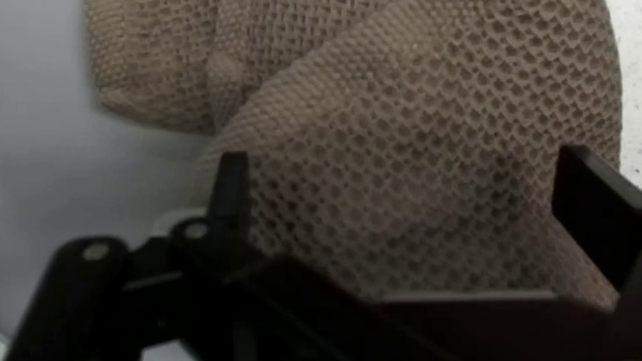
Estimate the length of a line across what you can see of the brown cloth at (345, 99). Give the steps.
True size ≈ 18.0 cm
Opposite edges: (101, 99), (620, 99)
Size in pixels = 620 − 101 = 519 px
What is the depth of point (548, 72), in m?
0.163
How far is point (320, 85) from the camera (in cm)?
16.6
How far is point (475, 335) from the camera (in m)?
0.084
